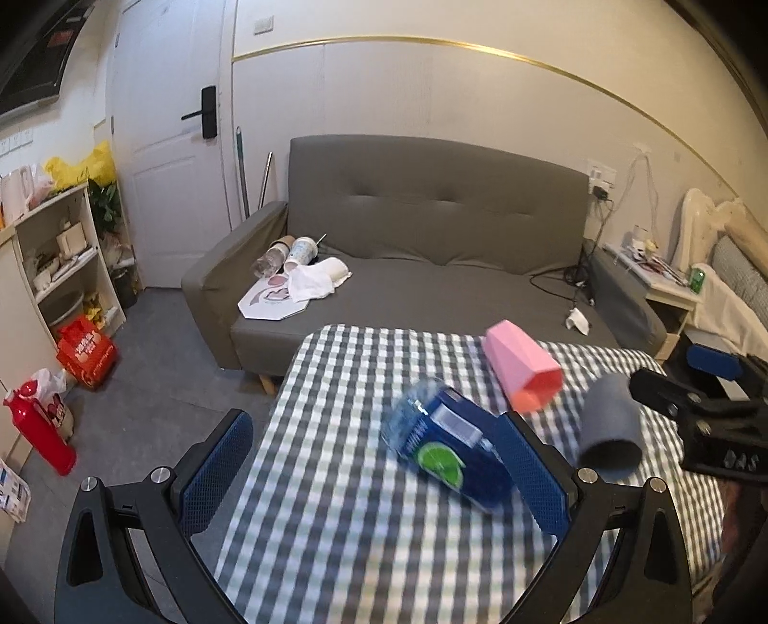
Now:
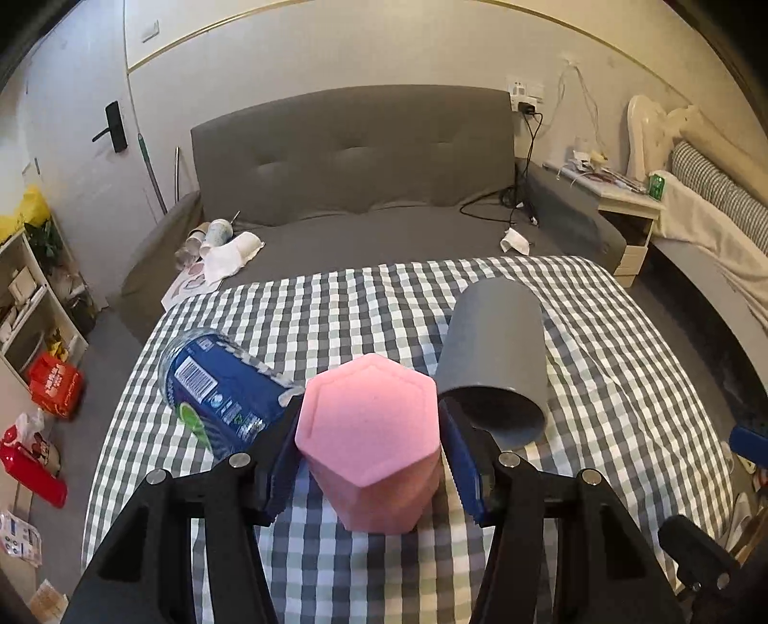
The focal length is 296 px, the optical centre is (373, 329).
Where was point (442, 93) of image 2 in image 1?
[533, 167]
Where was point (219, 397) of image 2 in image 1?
[488, 443]
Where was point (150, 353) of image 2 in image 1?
[305, 376]
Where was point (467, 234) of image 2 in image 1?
[536, 305]
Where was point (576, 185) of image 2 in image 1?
[630, 272]
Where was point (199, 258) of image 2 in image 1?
[281, 271]
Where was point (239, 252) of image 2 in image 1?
[329, 277]
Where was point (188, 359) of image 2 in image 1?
[443, 407]
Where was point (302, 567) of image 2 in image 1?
[502, 568]
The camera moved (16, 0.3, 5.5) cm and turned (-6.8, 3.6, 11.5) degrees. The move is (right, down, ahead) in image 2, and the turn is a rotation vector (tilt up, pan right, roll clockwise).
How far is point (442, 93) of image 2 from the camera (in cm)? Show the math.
Same point in image 1: (533, 167)
Lens distortion: too large to triangulate
Depth ≈ 73.4 cm
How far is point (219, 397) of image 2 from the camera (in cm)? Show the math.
Same point in image 1: (488, 443)
Lens distortion: too large to triangulate
Depth ≈ 13.9 cm
